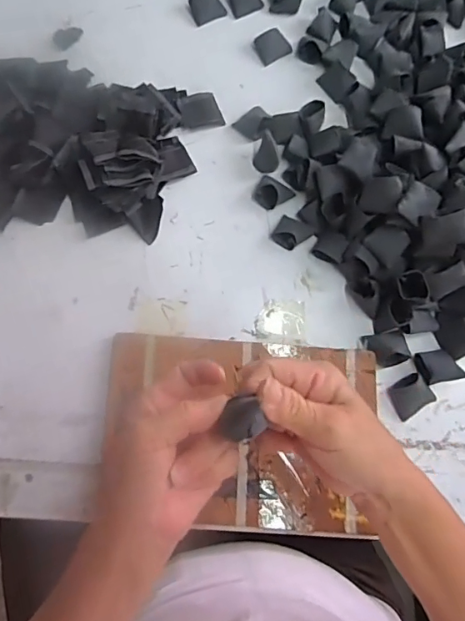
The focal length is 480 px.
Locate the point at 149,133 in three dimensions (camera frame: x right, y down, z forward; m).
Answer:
(-0.099, -0.208, 0.558)

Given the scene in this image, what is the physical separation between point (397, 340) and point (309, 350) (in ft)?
0.309

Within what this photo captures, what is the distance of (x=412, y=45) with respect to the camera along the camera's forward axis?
64.5 cm

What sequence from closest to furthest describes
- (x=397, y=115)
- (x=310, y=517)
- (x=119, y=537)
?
(x=119, y=537) < (x=310, y=517) < (x=397, y=115)

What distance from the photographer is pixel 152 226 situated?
537 mm

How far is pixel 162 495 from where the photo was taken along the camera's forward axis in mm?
276

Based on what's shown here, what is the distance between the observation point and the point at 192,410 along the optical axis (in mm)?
282

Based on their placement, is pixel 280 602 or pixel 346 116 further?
pixel 346 116

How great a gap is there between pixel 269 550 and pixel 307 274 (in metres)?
0.291

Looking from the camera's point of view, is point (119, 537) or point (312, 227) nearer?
point (119, 537)

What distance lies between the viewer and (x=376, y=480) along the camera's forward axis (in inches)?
11.77

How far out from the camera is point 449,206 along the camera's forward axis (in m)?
0.504

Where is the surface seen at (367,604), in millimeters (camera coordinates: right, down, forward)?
(121, 266, 451)

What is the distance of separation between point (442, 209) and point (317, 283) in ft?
0.469

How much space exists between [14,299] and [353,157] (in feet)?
1.307

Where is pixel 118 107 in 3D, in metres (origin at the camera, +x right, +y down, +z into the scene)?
(-0.131, -0.232, 0.537)

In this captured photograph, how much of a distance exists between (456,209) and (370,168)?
10.2 centimetres

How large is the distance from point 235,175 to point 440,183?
223mm

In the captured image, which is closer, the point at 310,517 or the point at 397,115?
the point at 310,517

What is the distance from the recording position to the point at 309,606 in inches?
15.19

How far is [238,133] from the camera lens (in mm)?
597

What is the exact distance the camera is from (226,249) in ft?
1.807

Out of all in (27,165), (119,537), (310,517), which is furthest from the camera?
(27,165)
